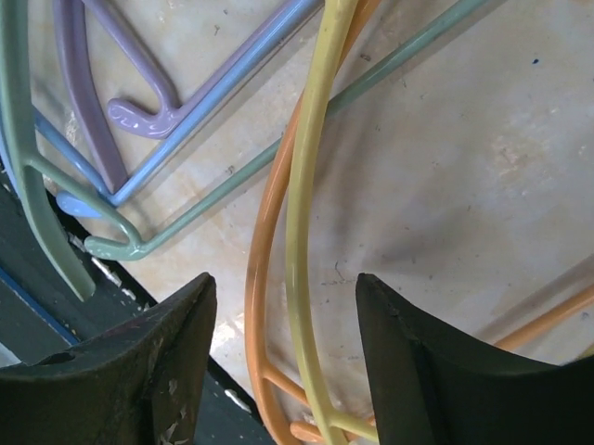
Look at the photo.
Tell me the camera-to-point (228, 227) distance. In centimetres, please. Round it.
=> Roughly 17 centimetres.
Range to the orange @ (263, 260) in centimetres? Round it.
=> Roughly 15 centimetres.
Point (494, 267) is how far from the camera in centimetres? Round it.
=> Roughly 14 centimetres.
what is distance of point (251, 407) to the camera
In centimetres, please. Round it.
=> Roughly 22 centimetres.
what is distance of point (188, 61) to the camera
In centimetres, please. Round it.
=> Roughly 14 centimetres.
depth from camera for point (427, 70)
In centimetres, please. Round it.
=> Roughly 12 centimetres.
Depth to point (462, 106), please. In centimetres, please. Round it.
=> Roughly 12 centimetres.
